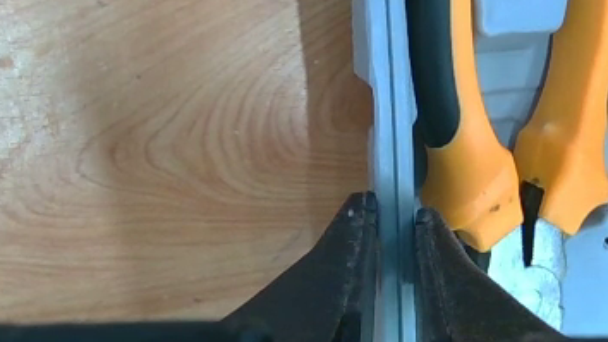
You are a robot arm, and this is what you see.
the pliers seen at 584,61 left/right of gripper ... Right
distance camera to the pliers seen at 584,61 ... 15 cm
